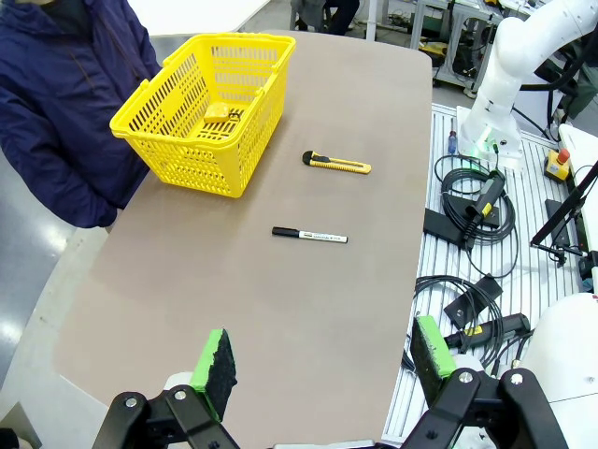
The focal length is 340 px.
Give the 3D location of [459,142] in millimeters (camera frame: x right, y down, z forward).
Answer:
(465, -294, 905)

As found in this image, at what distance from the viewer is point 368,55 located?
3.020ft

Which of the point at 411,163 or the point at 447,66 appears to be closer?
the point at 411,163

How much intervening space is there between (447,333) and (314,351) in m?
0.340

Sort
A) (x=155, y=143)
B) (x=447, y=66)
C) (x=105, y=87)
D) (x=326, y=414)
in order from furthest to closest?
(x=447, y=66) > (x=105, y=87) > (x=155, y=143) > (x=326, y=414)

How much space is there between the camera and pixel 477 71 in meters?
2.035

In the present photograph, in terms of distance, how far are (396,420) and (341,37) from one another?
1.111m

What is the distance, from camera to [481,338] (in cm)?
62.9

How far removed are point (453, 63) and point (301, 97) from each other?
1.905 metres

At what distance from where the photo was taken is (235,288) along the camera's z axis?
1.851 ft

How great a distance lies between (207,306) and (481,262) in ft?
2.088

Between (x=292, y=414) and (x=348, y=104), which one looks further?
(x=348, y=104)

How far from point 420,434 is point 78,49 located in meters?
0.803

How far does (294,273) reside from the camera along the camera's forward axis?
0.578 meters

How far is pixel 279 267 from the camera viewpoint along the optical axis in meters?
0.583

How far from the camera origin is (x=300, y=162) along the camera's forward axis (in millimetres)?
702

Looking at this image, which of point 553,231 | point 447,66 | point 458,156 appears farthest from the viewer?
point 447,66

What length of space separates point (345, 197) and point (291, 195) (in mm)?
107

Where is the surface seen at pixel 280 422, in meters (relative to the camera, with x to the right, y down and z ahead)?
(-0.034, 0.271, 0.457)

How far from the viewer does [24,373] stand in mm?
1257

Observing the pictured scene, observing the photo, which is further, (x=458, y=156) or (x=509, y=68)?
(x=458, y=156)

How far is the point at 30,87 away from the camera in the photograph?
1.541 ft

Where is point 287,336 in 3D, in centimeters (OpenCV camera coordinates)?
(-2.6, 15.1, 52.4)
